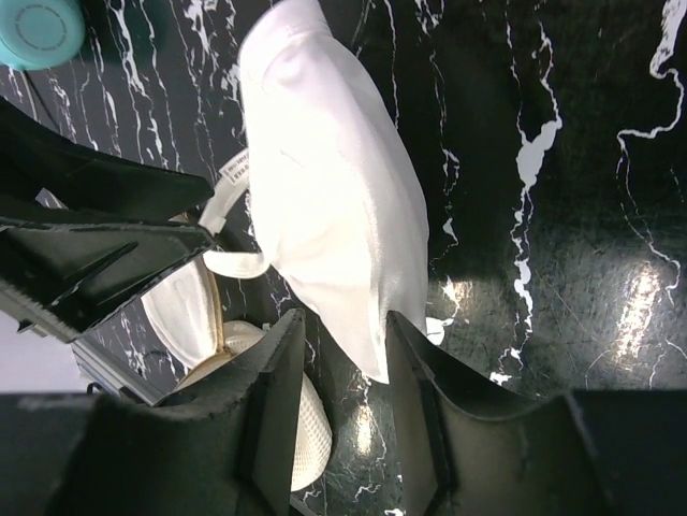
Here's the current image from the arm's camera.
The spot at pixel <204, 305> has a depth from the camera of 33.5 centimetres.
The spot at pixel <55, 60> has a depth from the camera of 34.4 centimetres.
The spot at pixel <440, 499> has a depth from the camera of 7.0 centimetres.
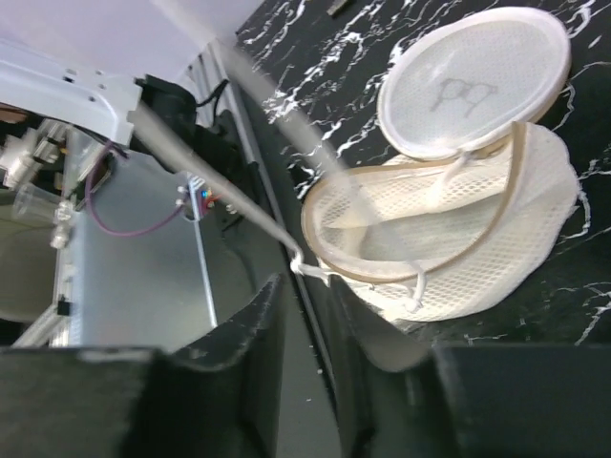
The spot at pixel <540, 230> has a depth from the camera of 24.4 centimetres.
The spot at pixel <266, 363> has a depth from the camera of 8.6 centimetres.
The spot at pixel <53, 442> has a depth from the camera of 2.9 centimetres.
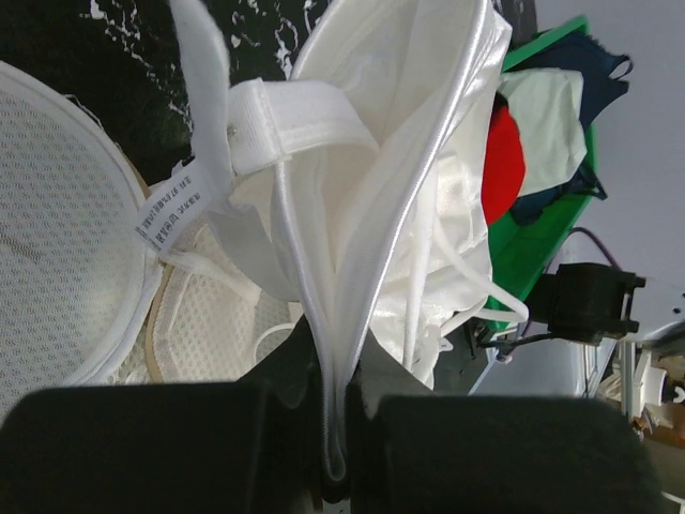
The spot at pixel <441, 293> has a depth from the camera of 17.8 centimetres.
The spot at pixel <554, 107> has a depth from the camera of 46.4 centimetres.
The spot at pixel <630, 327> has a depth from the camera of 41.8 centimetres.
